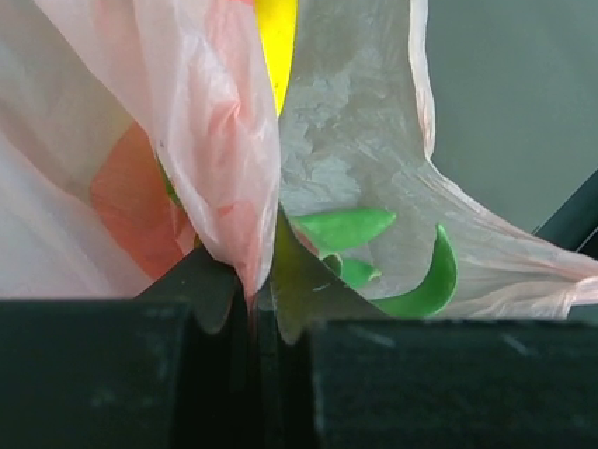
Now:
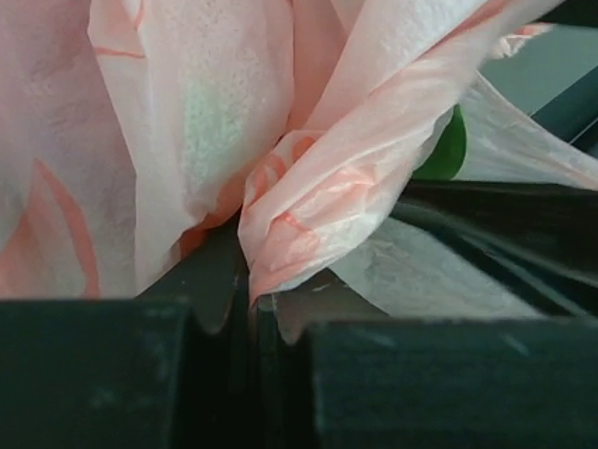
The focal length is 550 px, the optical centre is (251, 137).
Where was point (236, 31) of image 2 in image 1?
hidden
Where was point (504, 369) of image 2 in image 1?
on the gripper
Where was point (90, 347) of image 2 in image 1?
on the gripper
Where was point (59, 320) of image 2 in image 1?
on the gripper
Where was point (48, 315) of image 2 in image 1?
on the gripper
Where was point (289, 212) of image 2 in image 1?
moved
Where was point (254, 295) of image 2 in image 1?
on the gripper
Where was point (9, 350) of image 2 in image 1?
on the gripper
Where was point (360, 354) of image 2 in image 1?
on the gripper
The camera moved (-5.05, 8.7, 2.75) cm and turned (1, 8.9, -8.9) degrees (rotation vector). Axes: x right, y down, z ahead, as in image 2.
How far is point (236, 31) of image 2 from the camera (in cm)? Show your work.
Same point in image 1: hidden, so can't triangulate
Depth ≈ 13.8 cm
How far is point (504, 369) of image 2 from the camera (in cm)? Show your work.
Same point in image 1: it moves with the camera, so can't triangulate
Depth ≈ 3.2 cm
